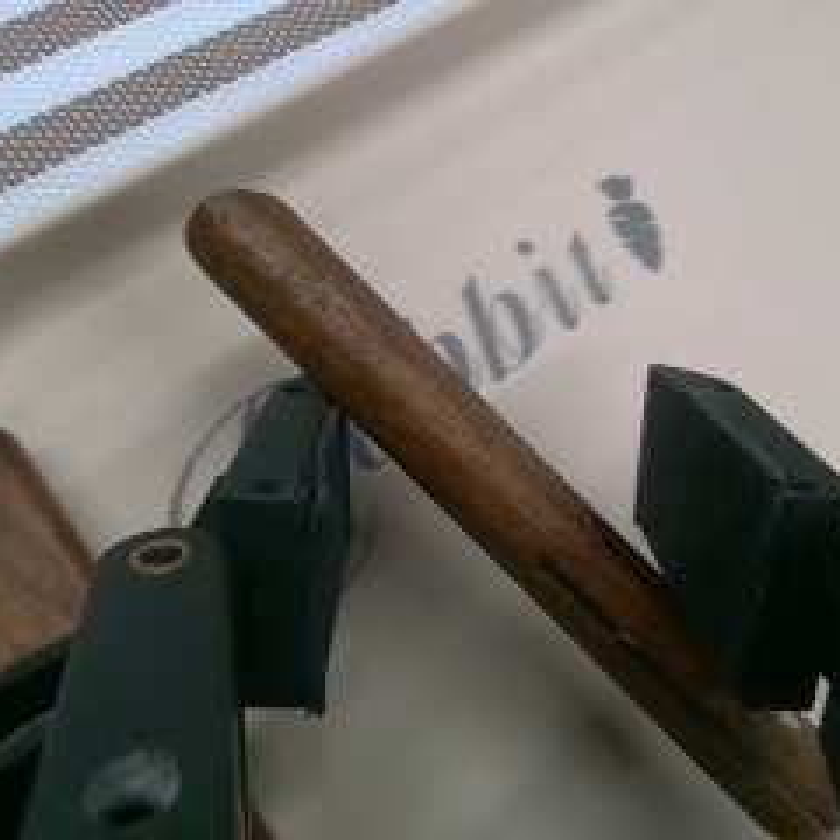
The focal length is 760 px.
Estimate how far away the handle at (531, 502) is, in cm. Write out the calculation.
Actual span ≈ 1.1 cm
Edge pixels: (486, 547), (558, 476)
Span in the image = √((558 − 486)² + (547 − 476)²) = 101 px
Distance = focal length × actual span / span in the image = 760 × 1.1 / 101 = 8.3 cm
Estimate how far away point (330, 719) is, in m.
0.101
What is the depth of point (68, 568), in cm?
9.2
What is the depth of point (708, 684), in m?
0.081
